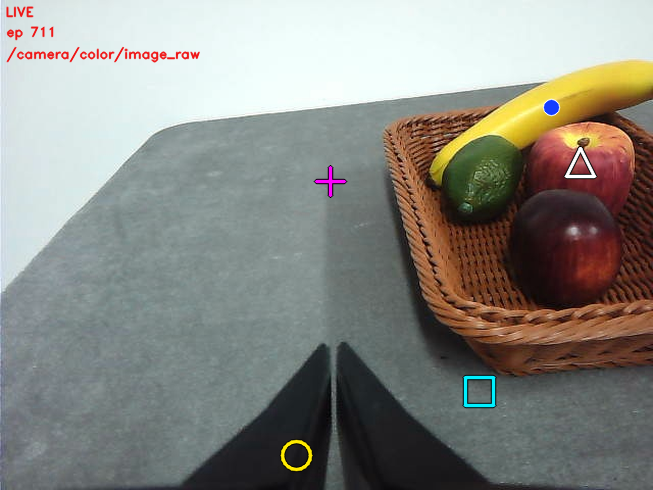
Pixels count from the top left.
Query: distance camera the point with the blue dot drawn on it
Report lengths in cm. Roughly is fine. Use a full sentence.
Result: In camera coordinates, the point with the blue dot drawn on it has a depth of 38cm.
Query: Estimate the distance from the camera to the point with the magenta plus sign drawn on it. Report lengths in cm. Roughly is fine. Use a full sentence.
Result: From the viewpoint of this photo, the point with the magenta plus sign drawn on it is 49cm away.
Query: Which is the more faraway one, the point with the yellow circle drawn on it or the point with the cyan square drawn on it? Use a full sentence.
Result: Between the point with the cyan square drawn on it and the point with the yellow circle drawn on it, the one that lies farther from the camera is the point with the cyan square drawn on it.
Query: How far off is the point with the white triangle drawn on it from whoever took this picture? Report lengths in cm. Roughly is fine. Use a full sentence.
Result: Along the camera's viewing axis, the point with the white triangle drawn on it is 30cm out.
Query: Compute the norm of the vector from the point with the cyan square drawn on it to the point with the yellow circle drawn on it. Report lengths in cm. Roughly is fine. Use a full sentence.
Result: Between the point with the cyan square drawn on it and the point with the yellow circle drawn on it, the distance is 20cm.
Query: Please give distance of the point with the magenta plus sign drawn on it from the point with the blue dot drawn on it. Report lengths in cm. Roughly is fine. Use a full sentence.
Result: From the point with the magenta plus sign drawn on it to the point with the blue dot drawn on it it is 22cm.
